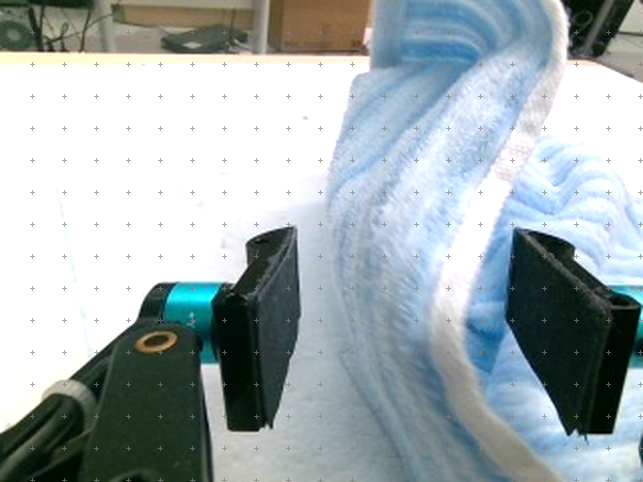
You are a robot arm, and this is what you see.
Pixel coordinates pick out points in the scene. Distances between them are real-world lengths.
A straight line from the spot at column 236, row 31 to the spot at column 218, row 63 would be 2105 millimeters long.
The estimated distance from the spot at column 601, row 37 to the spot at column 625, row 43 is 911 millimeters.
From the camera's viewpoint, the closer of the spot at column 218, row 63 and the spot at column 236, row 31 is the spot at column 218, row 63.
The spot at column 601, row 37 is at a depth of 2993 millimeters.
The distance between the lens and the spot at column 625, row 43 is 3591 millimeters.
